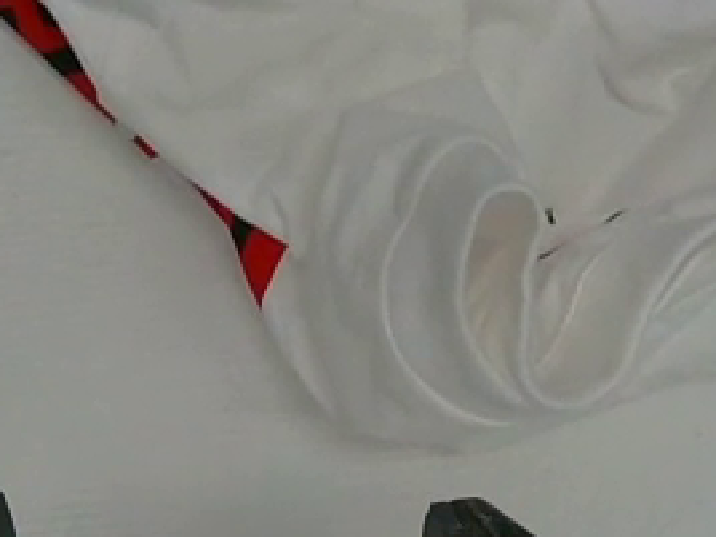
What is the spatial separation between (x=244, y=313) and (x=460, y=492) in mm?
101

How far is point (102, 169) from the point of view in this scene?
311 millimetres

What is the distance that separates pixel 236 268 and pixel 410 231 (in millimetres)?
106

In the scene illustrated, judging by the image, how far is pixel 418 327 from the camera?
0.239 metres

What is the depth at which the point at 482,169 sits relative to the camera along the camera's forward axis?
225 mm

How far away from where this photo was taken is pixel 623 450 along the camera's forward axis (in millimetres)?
381

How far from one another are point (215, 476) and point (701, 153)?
0.191 m

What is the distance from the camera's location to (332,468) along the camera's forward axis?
0.344 m

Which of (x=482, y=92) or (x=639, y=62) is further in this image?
(x=639, y=62)

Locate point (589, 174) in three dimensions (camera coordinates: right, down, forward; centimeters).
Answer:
(7.6, -3.0, 36.4)

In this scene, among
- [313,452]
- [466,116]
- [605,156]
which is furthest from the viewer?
[605,156]

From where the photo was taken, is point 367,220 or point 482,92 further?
point 482,92

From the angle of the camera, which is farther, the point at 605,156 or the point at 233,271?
the point at 605,156

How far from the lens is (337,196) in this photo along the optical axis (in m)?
0.249

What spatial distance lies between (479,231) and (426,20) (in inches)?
3.63

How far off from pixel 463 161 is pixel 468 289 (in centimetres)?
2.8

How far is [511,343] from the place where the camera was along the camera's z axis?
23.6 cm

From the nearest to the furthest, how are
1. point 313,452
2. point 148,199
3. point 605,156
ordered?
point 148,199 < point 313,452 < point 605,156

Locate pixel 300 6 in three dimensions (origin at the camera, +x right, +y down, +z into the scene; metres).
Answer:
(-0.016, -0.067, 0.280)

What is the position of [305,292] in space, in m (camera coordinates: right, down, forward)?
(-0.014, 0.007, 0.280)

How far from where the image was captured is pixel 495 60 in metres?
0.349

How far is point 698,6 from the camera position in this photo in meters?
0.363
